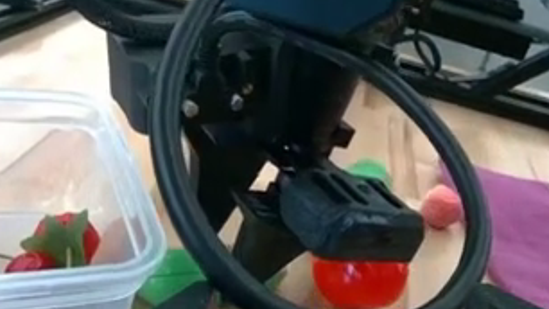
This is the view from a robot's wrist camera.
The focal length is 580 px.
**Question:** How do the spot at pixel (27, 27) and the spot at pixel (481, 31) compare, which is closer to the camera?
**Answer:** The spot at pixel (27, 27)

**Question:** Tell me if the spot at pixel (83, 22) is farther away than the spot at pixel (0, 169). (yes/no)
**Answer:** Yes

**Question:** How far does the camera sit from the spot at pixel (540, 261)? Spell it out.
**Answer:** Three hundred seventy-one millimetres

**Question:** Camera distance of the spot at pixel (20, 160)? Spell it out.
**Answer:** Three hundred forty-seven millimetres

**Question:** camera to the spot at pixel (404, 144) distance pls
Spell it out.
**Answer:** Five hundred three millimetres

